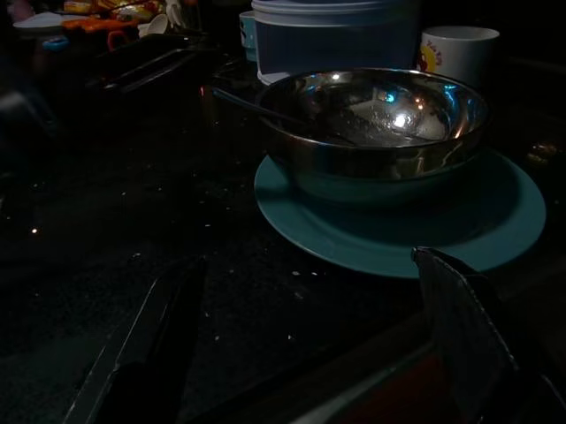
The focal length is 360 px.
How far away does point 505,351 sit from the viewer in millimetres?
68

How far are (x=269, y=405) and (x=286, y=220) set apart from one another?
0.405ft

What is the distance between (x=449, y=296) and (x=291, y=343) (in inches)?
5.32

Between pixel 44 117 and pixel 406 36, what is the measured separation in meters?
0.426

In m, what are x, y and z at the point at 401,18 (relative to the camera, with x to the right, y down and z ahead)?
(0.147, -0.231, 0.437)

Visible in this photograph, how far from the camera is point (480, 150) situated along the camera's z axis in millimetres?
234

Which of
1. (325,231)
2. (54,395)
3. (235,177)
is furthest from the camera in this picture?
(235,177)

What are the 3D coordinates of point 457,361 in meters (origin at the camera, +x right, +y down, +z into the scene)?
(0.040, 0.036, 0.081)

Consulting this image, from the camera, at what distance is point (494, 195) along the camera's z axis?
26.3 centimetres

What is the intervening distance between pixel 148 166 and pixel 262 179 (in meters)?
0.145

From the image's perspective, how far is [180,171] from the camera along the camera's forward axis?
1.190 ft

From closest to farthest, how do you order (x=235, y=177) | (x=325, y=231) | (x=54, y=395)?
(x=54, y=395), (x=325, y=231), (x=235, y=177)

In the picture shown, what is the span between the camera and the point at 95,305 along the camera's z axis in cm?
22.7

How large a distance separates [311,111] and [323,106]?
0.012 m

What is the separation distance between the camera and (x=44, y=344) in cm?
20.1

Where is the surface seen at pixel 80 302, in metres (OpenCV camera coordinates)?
(-0.129, 0.062, 0.229)

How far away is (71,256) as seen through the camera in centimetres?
26.7

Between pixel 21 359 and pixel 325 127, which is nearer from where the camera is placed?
pixel 21 359

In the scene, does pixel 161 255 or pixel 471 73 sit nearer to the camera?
pixel 161 255

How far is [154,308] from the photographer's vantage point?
0.251 ft

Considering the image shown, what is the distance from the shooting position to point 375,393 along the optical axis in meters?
0.187

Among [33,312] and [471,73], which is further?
[471,73]

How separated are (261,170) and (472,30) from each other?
0.370m
